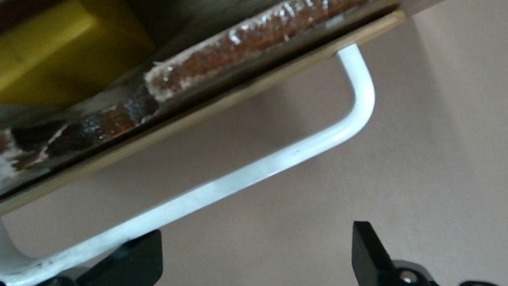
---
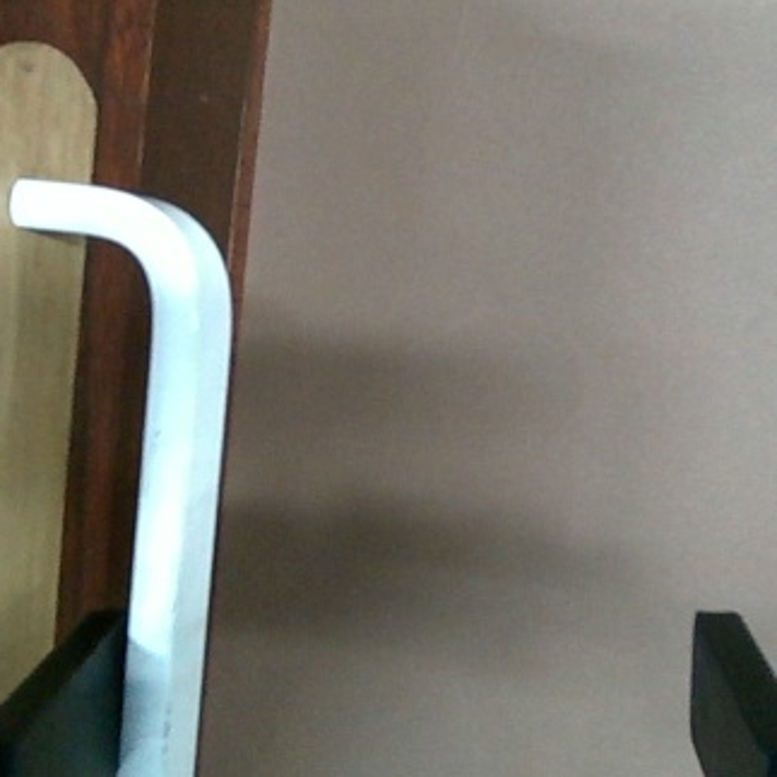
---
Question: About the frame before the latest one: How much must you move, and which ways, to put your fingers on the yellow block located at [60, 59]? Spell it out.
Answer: left six centimetres, up eight centimetres, back five centimetres

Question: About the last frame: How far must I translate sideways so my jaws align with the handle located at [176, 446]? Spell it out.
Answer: left three centimetres

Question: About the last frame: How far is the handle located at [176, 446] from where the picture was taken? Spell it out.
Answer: thirteen centimetres

